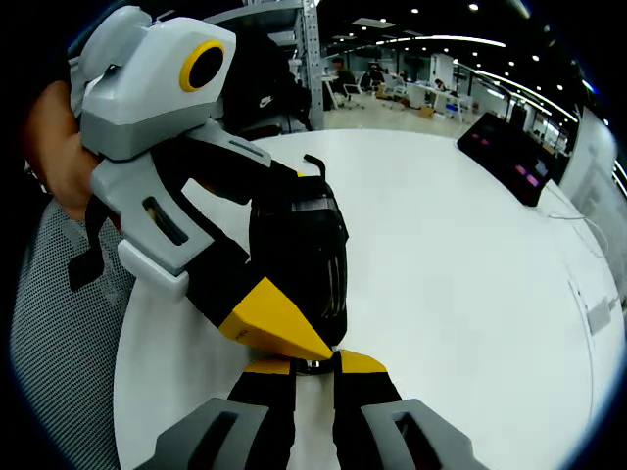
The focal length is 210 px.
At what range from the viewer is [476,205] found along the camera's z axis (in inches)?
8.51

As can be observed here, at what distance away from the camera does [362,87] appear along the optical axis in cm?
342.5

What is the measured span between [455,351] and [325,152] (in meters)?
0.341

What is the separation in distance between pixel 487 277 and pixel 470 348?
3.05 inches

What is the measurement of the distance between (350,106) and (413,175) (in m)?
3.598

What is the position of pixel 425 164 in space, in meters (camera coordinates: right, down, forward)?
(0.179, -0.137, 0.286)

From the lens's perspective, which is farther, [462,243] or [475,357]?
[462,243]

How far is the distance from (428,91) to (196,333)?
4372 mm

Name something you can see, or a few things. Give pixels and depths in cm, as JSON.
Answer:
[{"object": "tape measure case", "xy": [299, 249], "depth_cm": 9.0}]

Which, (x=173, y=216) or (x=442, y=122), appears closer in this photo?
(x=173, y=216)

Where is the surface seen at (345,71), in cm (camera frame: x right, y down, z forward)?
(60.2, -365.2, 309.8)

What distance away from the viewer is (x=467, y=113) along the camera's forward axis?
267.7 cm

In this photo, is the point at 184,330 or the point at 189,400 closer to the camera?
the point at 189,400

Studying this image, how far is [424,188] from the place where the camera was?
0.243m

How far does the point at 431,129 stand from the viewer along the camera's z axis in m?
2.234

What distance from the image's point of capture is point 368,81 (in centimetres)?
334.4

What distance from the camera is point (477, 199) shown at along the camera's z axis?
0.736 ft

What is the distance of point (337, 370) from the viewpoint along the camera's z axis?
86 mm
